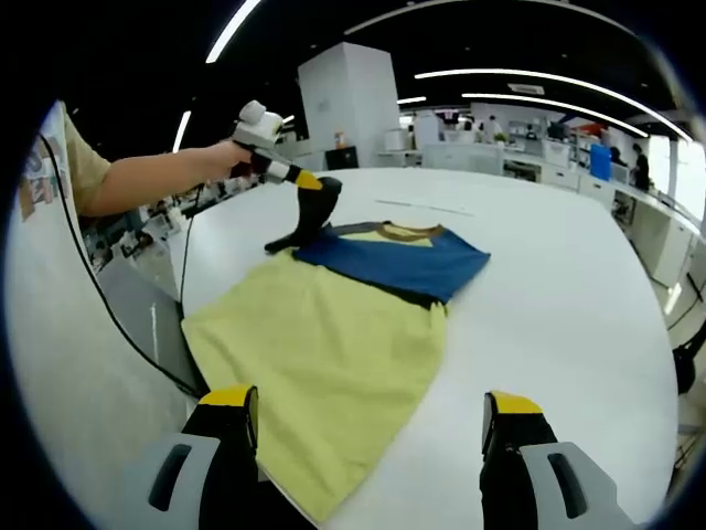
Could you estimate how far the point at column 547, row 235 is from the camera in centimeters? Answer: 34.9 centimetres.
Compute the depth of the white table at column 552, row 287 in camera coordinates. In centimeters, please. Answer: 23.5 centimetres.
Compute the norm of the vector from the T-shirt at column 331, row 331 to the white table at column 552, row 287. In centimeters, please. Answer: 28.7 centimetres.
Which is closer to where the photo was taken from, the point at column 323, row 380 or the T-shirt at column 331, row 331? Answer: The point at column 323, row 380.
What's the range from the camera to the point at column 366, row 293 in centimeters? Answer: 29.1 centimetres.
